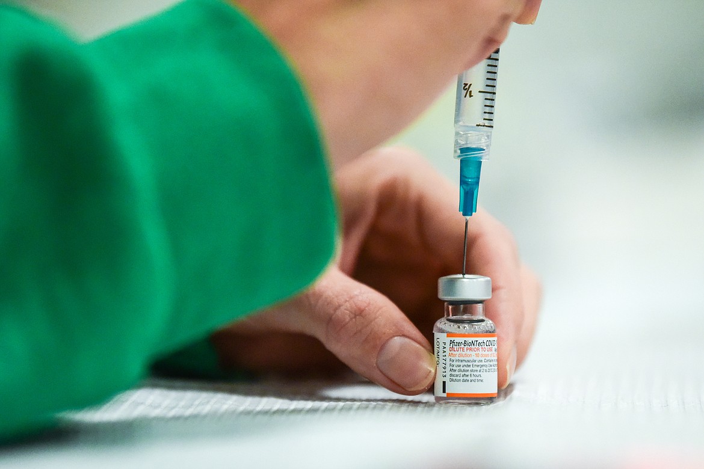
Operator: how long is the aluminum vial cap actually, not in the image
Use a full sentence.
Robot: In real life, the aluminum vial cap is about 1.4 cm long.
Operator: gripper aperture needed for the vaccine vial at (x=465, y=341)? Use a full sentence.
Robot: To grasp the vaccine vial at (x=465, y=341), the gripper must open about 1.6 cm.
Operator: how wide the syringe is? Use a full sentence.
Robot: The syringe measures 0.9 cm across.
Operator: Guess the length of the vaccine vial at (x=465, y=341). Use a full sentence.
Robot: At its longest, the vaccine vial at (x=465, y=341) measures roughly 3.3 cm.
Operator: Taking depth into account, what's the distance between the syringe at (x=473, y=131) and the syringe needle at (x=465, y=248)? Use a full sentence.
Robot: The syringe needle at (x=465, y=248) lies at a distance from the syringe at (x=473, y=131) of about 3.3 cm.
Operator: How far back from the lens is the vaccine vial at (x=465, y=341)? Use a full sentence.
Robot: From where the picture was taken, the vaccine vial at (x=465, y=341) is about 25.8 cm away.
